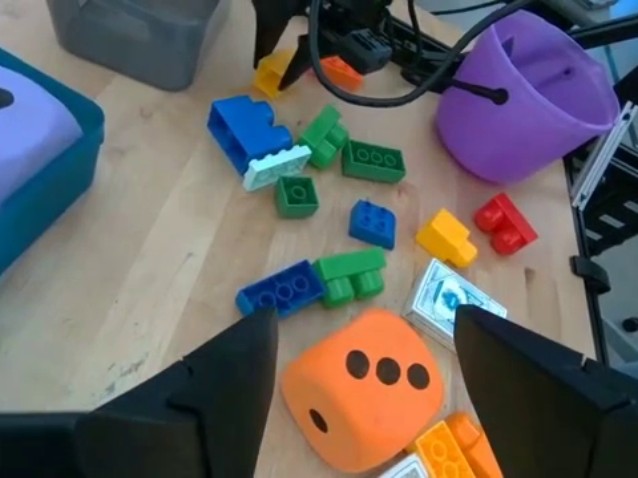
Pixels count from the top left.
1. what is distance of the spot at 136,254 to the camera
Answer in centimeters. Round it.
33
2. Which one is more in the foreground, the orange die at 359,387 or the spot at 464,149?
orange die at 359,387
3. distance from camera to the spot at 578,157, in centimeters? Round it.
63
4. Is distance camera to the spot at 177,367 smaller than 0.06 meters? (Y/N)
N.
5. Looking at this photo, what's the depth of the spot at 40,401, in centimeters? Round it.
26
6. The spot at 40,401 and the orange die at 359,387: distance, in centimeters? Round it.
19
